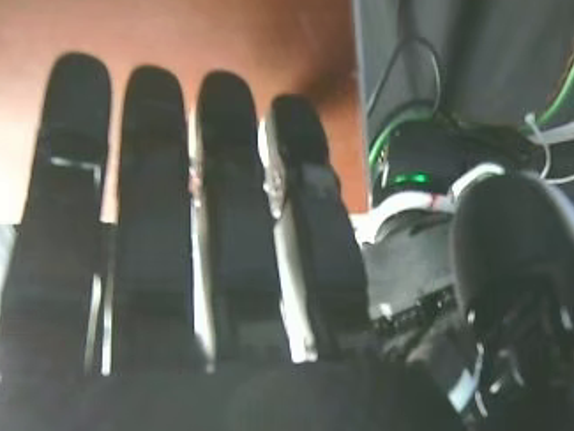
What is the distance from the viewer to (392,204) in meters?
0.34

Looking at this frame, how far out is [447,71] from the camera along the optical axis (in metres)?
0.85

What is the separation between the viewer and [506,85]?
0.87m

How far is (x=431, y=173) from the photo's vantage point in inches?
14.04

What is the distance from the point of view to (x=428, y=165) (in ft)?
1.19

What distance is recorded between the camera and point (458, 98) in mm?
878

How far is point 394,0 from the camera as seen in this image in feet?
2.59

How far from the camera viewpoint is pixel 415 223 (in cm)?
31.3
